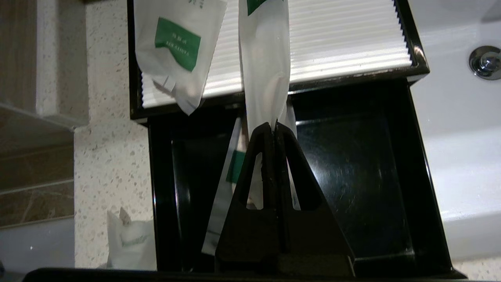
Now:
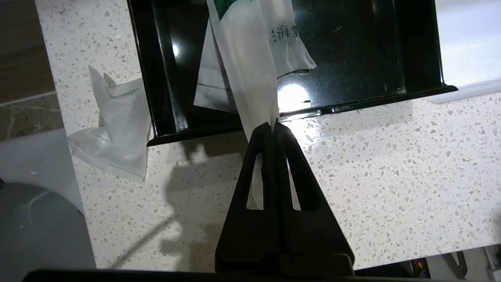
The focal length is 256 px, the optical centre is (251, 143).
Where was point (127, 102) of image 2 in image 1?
[137, 250]
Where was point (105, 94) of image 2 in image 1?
[117, 243]
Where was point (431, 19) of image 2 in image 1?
[432, 199]
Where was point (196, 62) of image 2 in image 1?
[207, 209]
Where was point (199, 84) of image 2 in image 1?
[208, 231]
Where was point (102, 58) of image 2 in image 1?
[121, 192]
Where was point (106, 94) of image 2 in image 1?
[118, 243]
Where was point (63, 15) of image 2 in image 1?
[95, 151]
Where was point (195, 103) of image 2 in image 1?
[202, 251]
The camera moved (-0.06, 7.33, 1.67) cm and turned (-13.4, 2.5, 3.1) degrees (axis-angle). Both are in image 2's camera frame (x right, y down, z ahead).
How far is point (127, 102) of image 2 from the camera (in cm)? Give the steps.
Match in image 1: (137, 250)
Lens distortion: small
Without the rotation = (137, 250) rotated by (13.4, -2.5, -3.1) degrees = (136, 192)
Disparity in y = 192 - 102 = 90 px
Pixels from centre = 192 - 143 = 49 px
Depth = (focal length × move down - pixels from centre × move ahead) / disparity = (256 × 7.33 - 49 × 1.67) / 90 = (1876.48 - 81.83) / 90 = 1794.65 / 90 = 19.9 cm
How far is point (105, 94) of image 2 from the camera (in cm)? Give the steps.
Match in image 1: (117, 243)
Lens distortion: small
Without the rotation = (117, 243) rotated by (13.4, -2.5, -3.1) degrees = (115, 187)
Disparity in y = 187 - 94 = 93 px
Pixels from centre = 187 - 143 = 44 px
Depth = (focal length × move down - pixels from centre × move ahead) / disparity = (256 × 7.33 - 44 × 1.67) / 93 = (1876.48 - 73.48) / 93 = 1803 / 93 = 19.4 cm
